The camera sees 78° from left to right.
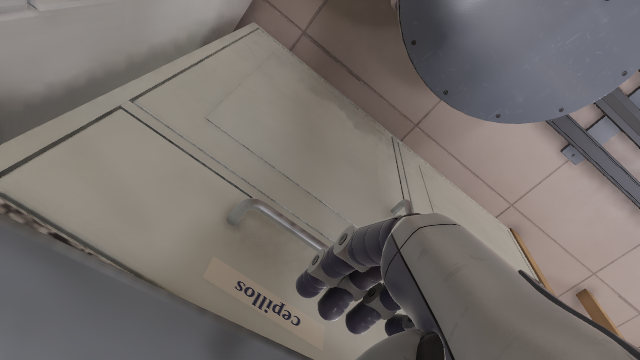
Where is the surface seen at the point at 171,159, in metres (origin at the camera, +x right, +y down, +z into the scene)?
(-0.133, -0.018, 0.358)

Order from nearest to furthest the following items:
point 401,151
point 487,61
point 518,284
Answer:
point 518,284 → point 487,61 → point 401,151

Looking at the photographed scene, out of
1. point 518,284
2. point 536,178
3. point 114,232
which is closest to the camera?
point 518,284

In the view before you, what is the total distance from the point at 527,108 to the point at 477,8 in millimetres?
206

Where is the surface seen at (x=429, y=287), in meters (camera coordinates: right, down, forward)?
(0.028, 0.028, 0.103)

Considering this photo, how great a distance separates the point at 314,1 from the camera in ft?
3.011

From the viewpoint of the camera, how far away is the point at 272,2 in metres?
0.927

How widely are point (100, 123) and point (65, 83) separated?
0.078m

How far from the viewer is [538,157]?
1.045 meters

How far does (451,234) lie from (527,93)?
70.7 cm

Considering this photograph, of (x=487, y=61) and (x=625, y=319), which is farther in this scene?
(x=625, y=319)

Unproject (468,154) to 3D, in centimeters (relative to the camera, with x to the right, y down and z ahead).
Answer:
(39.4, -6.8, 105.8)

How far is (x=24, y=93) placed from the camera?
0.318 meters

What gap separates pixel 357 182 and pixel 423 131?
1.669 ft

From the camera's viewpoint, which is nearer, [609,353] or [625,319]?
[609,353]

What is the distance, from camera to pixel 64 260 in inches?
7.14

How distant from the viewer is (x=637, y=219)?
43.41 inches

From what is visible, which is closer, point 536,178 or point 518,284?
point 518,284

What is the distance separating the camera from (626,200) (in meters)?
1.079

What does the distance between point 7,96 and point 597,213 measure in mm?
1297

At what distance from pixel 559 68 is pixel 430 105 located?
13.43 inches

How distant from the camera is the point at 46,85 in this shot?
34.0 centimetres

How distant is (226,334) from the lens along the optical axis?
0.639 ft
